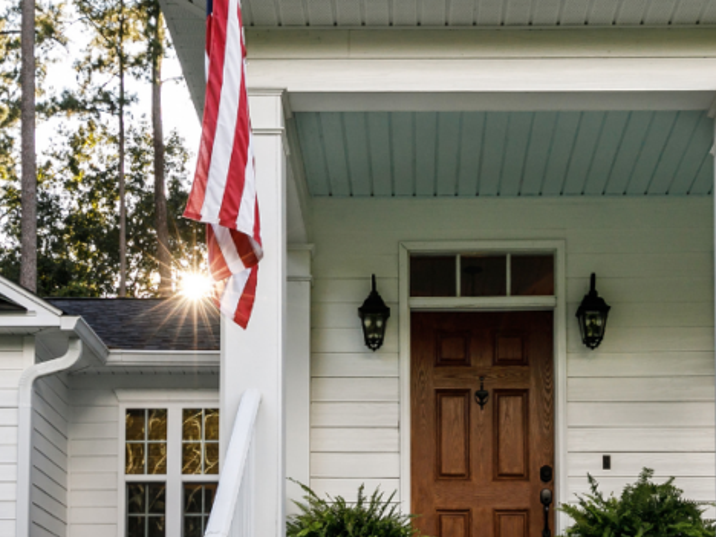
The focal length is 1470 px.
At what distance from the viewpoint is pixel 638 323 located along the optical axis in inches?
319

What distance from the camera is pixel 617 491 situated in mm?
7931

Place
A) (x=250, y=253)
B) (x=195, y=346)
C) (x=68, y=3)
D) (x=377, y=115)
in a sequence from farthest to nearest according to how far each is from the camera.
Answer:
(x=68, y=3) → (x=195, y=346) → (x=377, y=115) → (x=250, y=253)

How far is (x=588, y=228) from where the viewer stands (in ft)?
26.8

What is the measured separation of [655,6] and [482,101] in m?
0.79

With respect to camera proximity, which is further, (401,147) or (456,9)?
(401,147)

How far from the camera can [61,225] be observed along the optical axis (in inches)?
928

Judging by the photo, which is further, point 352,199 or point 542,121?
point 352,199

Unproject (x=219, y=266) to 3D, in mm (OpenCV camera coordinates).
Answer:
(-499, -6, 5340)

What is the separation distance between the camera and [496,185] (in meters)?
7.98

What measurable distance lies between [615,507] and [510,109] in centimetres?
188

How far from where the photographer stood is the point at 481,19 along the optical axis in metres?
5.88

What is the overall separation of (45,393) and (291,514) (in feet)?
8.93

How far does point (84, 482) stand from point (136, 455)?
417mm

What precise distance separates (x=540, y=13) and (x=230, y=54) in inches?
54.5

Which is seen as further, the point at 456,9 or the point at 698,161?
the point at 698,161

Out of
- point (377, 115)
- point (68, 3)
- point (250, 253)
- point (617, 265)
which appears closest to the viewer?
point (250, 253)

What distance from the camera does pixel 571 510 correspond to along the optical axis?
6.61 meters

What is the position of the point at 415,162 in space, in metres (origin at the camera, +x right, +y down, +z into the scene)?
(0.30, -0.54, 7.57)

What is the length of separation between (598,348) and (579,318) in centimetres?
19

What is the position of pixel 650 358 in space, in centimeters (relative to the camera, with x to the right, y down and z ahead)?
(161, 50, 806)

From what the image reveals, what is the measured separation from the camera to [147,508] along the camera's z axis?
35.3 ft

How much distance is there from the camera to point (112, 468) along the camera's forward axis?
1070 centimetres
